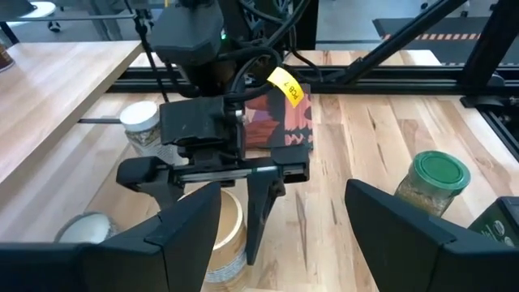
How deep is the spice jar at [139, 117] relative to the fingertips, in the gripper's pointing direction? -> 20.1 cm.
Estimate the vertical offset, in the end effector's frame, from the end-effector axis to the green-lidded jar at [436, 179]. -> Down: 4.4 cm.
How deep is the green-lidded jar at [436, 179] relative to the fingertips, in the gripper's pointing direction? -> 10.1 cm.
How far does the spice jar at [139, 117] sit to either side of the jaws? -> Left: 15.2 cm.
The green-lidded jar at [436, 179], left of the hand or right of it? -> Right.
